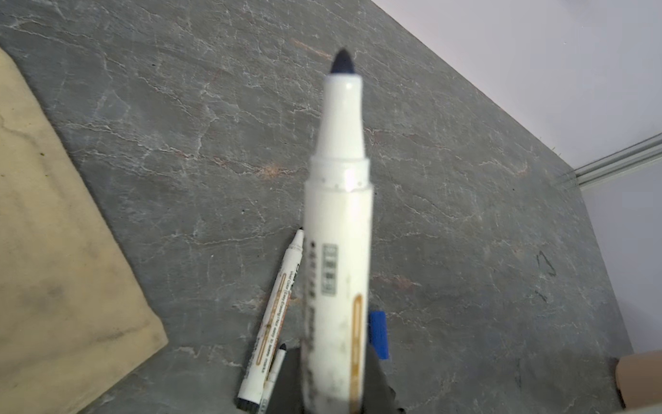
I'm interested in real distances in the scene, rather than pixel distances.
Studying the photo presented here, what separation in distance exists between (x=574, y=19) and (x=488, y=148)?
0.233 metres

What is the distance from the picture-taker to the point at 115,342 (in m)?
0.178

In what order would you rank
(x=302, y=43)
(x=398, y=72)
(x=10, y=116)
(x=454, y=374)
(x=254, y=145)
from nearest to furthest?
1. (x=10, y=116)
2. (x=254, y=145)
3. (x=454, y=374)
4. (x=302, y=43)
5. (x=398, y=72)

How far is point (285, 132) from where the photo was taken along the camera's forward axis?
30.5 cm

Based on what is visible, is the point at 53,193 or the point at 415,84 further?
the point at 415,84

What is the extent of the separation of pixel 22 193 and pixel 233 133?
0.463 feet

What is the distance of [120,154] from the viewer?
21.7 cm

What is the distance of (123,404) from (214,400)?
4.9cm

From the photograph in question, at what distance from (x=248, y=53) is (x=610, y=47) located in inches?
24.08

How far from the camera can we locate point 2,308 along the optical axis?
15.9 cm

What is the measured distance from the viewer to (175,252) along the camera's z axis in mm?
217

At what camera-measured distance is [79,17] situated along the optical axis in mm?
230

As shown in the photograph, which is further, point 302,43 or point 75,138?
point 302,43

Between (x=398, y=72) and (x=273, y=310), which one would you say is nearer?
(x=273, y=310)

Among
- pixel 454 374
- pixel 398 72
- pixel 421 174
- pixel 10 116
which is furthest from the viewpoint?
pixel 398 72

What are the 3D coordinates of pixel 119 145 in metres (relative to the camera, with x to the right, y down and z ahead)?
(-0.147, -0.040, 0.218)

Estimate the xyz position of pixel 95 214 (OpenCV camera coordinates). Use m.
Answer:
(-0.143, 0.003, 0.193)

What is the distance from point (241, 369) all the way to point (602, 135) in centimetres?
81.9

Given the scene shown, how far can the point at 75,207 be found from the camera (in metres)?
0.186

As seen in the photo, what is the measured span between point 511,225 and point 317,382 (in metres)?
0.501

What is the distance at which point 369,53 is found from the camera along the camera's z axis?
1.431ft

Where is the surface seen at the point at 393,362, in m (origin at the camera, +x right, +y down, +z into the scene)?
(0.053, 0.122, 0.288)

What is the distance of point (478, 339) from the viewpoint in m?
0.359
